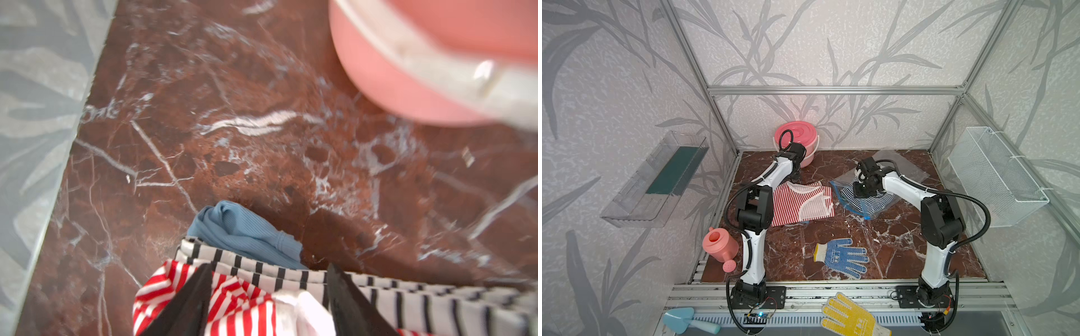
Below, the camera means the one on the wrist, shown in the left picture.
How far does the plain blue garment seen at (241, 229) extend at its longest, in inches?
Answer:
About 4 inches, I think.
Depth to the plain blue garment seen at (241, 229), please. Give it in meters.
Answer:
0.16 meters or so.
